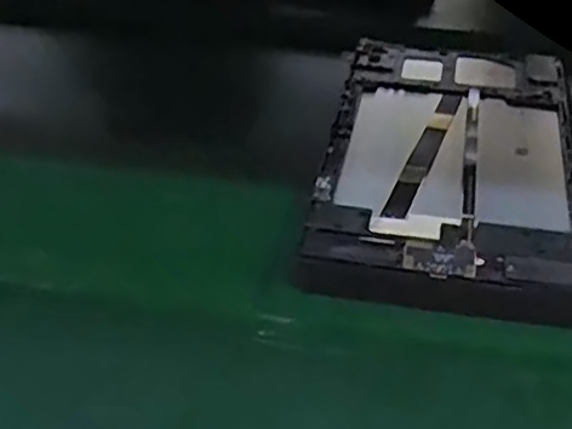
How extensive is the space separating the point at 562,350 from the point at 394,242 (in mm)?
100

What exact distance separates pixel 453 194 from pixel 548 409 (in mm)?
132

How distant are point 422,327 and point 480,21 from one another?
469mm

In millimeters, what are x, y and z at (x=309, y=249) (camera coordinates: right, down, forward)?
(12, 18, 386)

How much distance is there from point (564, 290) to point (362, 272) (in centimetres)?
10.1

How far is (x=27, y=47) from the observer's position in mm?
980

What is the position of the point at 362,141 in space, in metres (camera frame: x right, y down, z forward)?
(0.049, -0.047, 0.470)

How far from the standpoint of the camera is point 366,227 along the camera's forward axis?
40.0 cm

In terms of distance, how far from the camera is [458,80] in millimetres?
535

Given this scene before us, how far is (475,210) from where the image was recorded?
40.5 centimetres

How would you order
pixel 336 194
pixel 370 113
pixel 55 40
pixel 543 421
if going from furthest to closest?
pixel 55 40, pixel 370 113, pixel 336 194, pixel 543 421

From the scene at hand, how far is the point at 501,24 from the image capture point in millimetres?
748

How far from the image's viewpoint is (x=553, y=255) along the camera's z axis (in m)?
0.374

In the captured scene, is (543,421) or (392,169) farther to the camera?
(392,169)

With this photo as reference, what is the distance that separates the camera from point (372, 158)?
1.481 ft

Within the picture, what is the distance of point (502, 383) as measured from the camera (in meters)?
0.347

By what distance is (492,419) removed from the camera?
0.335 metres

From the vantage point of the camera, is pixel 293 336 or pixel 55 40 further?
pixel 55 40

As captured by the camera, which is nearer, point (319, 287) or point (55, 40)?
point (319, 287)

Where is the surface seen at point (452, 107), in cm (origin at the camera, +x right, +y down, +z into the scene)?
(11.4, -7.4, 50.1)

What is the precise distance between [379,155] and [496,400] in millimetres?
172

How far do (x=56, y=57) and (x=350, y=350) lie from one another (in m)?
0.813

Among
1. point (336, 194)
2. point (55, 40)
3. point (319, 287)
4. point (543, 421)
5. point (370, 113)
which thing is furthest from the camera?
point (55, 40)
